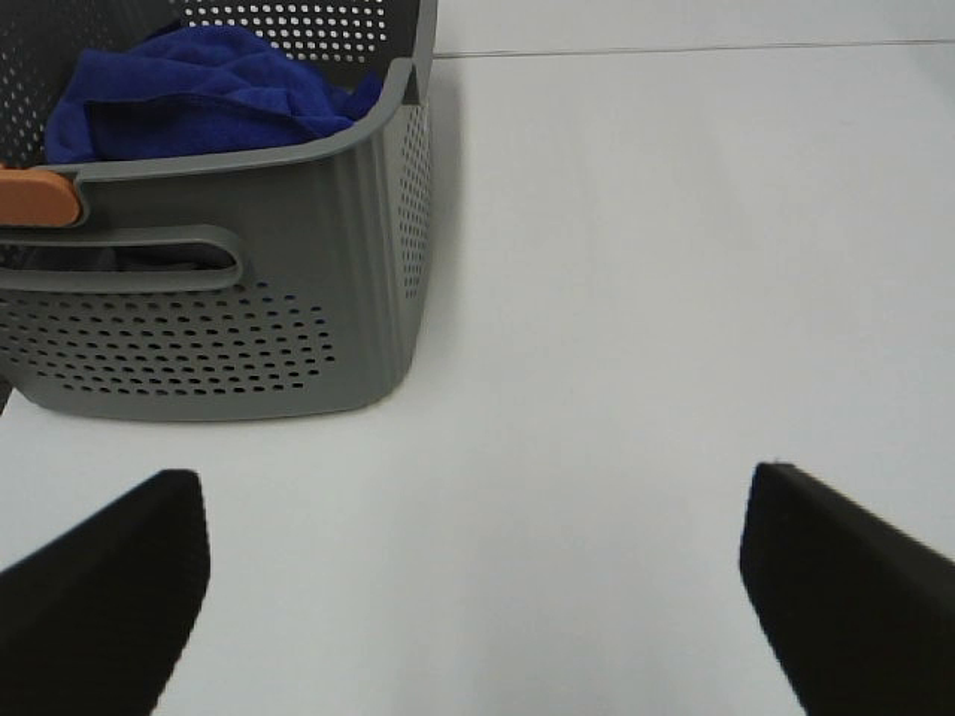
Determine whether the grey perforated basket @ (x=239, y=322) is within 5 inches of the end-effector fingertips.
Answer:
nope
